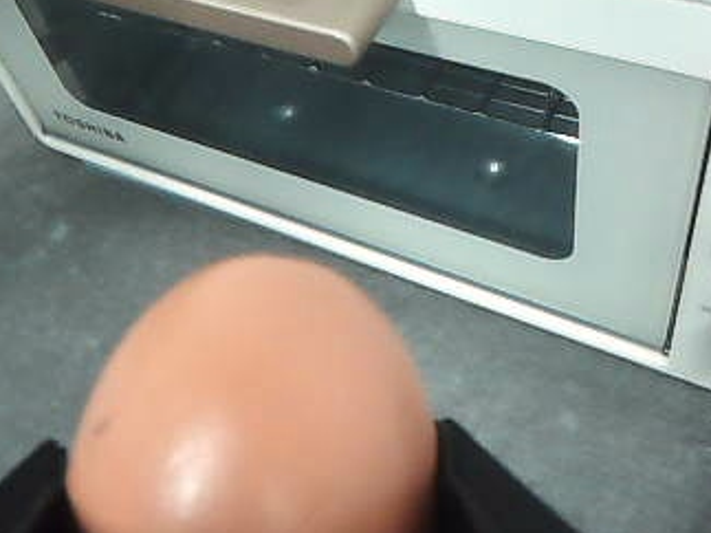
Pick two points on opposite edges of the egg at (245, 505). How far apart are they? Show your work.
Actual span ≈ 3.7 cm
Opposite edges: (68, 498), (429, 513)
Apparent span = √((429 − 68)² + (513 − 498)²) = 361 px
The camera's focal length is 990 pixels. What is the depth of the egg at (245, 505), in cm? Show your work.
Distance = focal length × actual span ÷ apparent span = 990 × 3.7 ÷ 361 = 10.1 cm
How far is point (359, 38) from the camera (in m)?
0.248
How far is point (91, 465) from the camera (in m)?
0.102
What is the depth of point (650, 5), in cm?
22.3
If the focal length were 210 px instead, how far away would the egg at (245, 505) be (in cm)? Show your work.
Distance = focal length × actual span ÷ apparent span = 210 × 3.7 ÷ 361 = 2.2 cm
